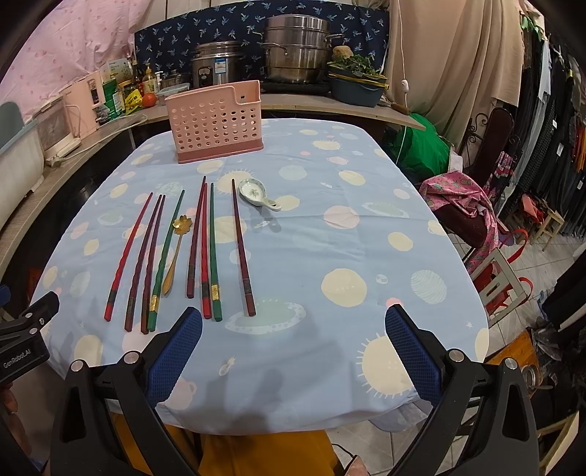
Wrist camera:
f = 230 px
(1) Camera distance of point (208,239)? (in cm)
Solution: 27.1
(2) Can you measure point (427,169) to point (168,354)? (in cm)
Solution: 107.3
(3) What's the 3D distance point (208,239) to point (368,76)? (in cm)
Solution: 78.0
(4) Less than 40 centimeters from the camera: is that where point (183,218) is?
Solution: Yes
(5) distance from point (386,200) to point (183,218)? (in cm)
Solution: 30.6
